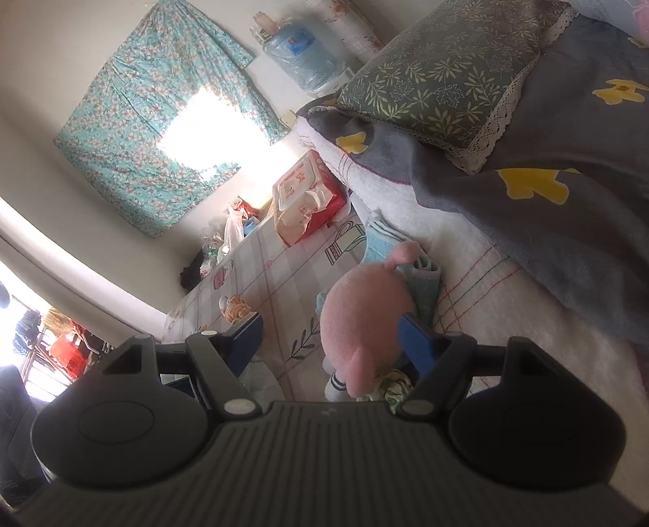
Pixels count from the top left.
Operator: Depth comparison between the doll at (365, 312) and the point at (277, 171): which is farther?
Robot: Looks like the point at (277, 171).
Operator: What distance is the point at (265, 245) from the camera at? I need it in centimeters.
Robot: Approximately 58.3 cm.
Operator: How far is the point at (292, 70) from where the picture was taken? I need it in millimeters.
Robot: Roughly 1382 mm.
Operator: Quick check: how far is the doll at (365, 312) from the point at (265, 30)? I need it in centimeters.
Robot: It comes to 158.6 cm.
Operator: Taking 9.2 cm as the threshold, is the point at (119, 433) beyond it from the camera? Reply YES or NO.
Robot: NO
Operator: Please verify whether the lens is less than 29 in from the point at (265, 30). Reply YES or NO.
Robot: NO
